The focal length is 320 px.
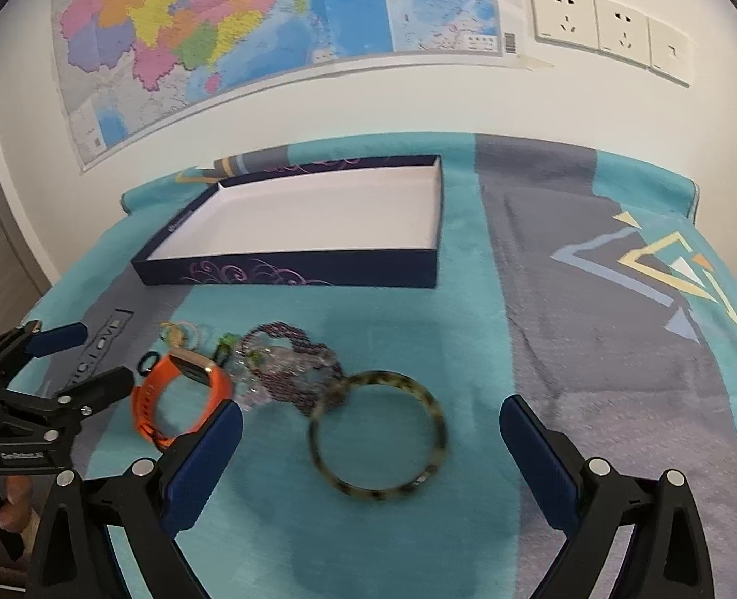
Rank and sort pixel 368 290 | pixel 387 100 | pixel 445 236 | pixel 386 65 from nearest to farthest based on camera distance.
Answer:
pixel 368 290 → pixel 445 236 → pixel 386 65 → pixel 387 100

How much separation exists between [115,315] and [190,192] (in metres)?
0.313

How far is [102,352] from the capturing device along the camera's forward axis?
210mm

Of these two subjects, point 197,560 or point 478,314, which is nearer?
point 197,560

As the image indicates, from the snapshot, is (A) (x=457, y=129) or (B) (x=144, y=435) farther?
(A) (x=457, y=129)

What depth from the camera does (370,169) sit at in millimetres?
340

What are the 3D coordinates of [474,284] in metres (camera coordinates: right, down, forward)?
(0.071, -0.010, 0.206)

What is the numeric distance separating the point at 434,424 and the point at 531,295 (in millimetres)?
111

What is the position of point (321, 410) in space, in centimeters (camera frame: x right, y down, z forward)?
(-2.1, 5.1, 13.8)

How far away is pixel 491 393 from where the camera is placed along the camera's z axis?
5.69 inches

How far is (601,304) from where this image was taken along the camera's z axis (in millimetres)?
173

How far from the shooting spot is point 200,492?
0.221 ft

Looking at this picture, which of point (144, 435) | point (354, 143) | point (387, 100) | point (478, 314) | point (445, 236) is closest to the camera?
point (144, 435)

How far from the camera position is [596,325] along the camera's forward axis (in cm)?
16.2

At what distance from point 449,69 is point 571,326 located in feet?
1.092

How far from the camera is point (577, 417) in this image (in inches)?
4.76

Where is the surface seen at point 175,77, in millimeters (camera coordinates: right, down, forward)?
(-316, -370, 355)

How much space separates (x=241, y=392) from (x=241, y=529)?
0.079 metres

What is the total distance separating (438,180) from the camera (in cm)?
29.6

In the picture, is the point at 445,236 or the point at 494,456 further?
the point at 445,236

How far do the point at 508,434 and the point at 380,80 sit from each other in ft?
1.335

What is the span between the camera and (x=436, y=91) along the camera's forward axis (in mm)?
330

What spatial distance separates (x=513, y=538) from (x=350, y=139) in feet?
1.432
